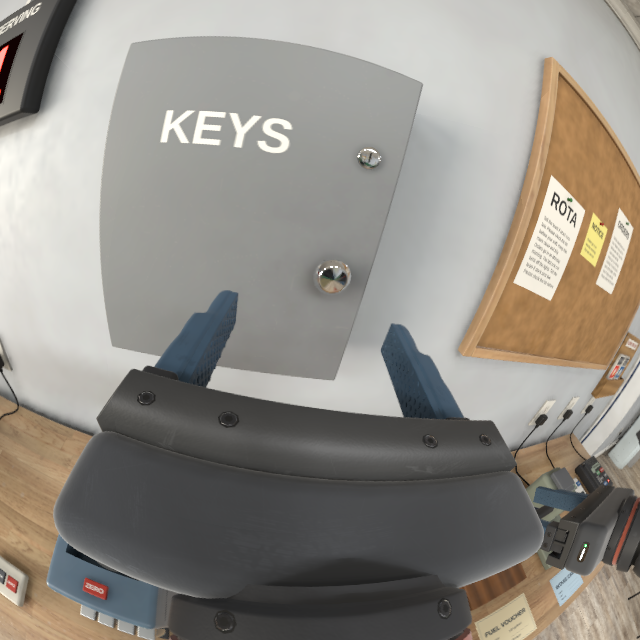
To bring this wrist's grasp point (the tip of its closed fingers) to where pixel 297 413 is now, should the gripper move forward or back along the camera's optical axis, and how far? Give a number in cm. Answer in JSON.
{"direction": "back", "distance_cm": 9.0}

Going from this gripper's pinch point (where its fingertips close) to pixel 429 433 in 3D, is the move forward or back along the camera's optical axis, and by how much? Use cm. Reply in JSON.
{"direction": "back", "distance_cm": 8.8}

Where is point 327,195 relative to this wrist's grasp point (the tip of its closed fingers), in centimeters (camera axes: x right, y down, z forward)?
(1.0, -11.6, 7.9)

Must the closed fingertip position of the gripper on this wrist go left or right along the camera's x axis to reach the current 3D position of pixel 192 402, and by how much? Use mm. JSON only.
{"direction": "left", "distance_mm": 26}

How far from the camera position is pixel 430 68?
23.0cm

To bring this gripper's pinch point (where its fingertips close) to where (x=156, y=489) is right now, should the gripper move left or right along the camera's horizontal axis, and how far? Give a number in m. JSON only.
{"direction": "left", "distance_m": 0.025}

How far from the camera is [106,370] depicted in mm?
399

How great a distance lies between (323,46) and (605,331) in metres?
1.025

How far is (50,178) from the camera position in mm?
225

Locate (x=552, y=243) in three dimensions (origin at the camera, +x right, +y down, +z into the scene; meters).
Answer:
(0.428, -0.141, 0.359)

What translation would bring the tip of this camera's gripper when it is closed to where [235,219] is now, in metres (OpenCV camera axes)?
(-0.074, -0.095, 0.080)

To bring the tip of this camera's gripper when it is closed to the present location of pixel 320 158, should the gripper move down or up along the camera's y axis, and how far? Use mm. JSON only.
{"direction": "up", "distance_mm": 146}

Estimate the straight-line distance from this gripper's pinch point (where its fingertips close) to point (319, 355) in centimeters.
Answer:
17.0

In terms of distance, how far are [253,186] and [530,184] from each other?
0.411m

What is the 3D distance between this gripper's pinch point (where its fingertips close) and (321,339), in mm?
156

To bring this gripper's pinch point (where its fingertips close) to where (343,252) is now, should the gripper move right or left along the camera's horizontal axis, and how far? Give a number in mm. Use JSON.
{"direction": "right", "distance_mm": 27}

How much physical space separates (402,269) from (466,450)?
1.116 feet

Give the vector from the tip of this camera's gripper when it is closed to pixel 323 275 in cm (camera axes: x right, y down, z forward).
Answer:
(0.7, -4.1, 8.4)

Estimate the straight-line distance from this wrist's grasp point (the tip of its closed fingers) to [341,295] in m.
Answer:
0.136

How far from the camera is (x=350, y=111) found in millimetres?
193
